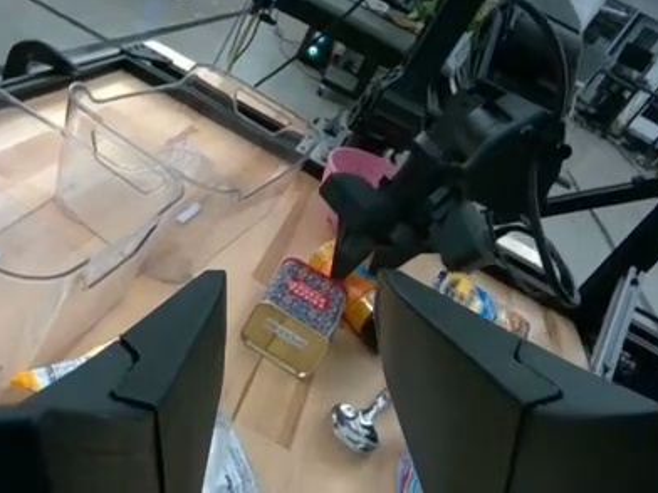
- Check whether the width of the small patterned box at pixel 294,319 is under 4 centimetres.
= no
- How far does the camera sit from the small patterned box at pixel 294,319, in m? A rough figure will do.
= 0.42
